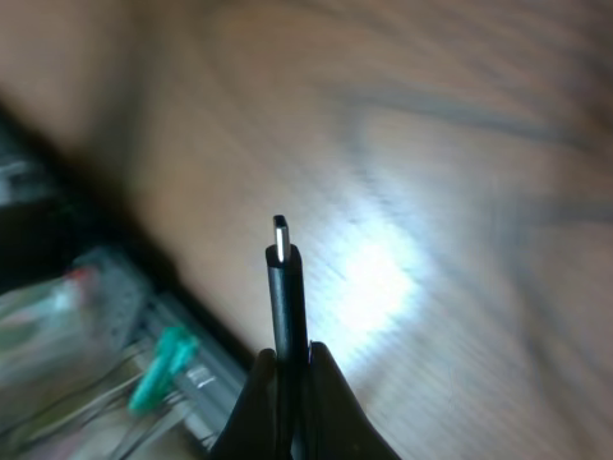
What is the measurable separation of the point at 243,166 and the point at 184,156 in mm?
50

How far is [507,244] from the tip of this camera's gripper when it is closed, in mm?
135

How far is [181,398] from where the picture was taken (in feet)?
1.031

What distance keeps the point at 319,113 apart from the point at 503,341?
14.3 centimetres

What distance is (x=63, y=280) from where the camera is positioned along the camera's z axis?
0.293 meters

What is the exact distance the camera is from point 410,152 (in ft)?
0.658

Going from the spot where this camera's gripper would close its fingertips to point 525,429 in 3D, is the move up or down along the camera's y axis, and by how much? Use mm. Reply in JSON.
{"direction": "down", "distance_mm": 59}

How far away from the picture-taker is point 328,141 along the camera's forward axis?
0.220 m

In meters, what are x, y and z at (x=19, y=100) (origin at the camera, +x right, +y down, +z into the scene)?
(-0.267, -0.121, 0.367)

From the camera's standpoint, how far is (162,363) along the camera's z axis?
1.009ft

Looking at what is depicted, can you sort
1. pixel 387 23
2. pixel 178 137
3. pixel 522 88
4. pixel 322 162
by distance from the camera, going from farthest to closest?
pixel 178 137 → pixel 322 162 → pixel 387 23 → pixel 522 88

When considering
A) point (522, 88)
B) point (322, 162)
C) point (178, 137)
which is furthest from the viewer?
point (178, 137)

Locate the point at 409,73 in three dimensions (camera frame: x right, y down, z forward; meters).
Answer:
(0.047, -0.072, 0.194)

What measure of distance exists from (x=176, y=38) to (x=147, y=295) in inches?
7.14

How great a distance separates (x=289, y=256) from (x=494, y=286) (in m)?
0.139

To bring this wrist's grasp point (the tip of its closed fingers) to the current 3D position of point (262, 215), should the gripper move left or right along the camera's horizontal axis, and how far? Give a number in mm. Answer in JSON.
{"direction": "left", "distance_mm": 21}

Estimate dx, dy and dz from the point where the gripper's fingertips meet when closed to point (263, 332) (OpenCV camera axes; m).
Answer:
(-0.022, 0.033, 0.174)

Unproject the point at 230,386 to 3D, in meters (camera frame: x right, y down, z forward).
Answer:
(-0.053, 0.109, 0.286)

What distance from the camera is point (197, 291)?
294 mm

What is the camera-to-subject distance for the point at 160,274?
1.024 ft

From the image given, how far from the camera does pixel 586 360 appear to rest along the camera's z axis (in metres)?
0.181

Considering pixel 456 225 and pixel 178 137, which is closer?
pixel 456 225

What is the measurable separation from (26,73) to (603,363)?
0.458 metres

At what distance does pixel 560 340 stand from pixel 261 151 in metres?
0.175

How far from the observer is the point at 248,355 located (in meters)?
0.280

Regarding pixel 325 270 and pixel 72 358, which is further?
pixel 72 358

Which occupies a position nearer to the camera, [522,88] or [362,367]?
[522,88]
